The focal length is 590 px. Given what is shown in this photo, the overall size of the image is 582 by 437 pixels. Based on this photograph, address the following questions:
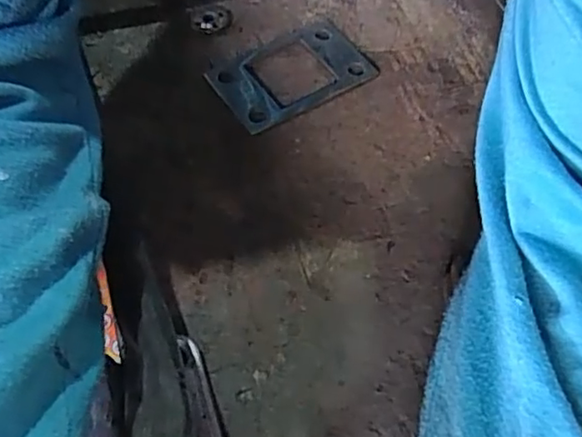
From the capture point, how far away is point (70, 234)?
0.224 metres

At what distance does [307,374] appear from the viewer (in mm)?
309

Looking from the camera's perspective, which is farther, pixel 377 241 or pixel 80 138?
pixel 377 241

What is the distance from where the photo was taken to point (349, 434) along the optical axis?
29.2cm

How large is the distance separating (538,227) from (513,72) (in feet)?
0.219

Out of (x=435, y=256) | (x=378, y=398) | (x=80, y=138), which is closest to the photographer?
(x=80, y=138)

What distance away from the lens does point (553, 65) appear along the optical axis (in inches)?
9.24

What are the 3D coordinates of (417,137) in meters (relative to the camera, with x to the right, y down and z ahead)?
(0.085, -0.055, 0.398)

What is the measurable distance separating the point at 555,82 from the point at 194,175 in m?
0.220

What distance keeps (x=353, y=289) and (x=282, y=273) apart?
0.042 metres

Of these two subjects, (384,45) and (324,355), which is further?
(384,45)

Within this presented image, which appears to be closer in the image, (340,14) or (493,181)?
(493,181)

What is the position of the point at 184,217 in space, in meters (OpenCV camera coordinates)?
(-0.064, -0.001, 0.358)

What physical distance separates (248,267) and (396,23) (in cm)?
23.6

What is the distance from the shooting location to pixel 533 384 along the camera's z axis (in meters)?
0.197

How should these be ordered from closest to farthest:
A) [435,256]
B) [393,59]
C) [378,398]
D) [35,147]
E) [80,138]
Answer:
[35,147]
[80,138]
[378,398]
[435,256]
[393,59]

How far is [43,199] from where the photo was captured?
23.6 cm

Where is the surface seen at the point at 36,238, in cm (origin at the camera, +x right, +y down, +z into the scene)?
(-9.3, 0.7, 21.6)

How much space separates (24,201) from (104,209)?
0.108ft

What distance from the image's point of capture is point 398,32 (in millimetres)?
450

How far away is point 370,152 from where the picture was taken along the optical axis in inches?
15.38

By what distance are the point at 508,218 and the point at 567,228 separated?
23 mm

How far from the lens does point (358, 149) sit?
39.2 cm
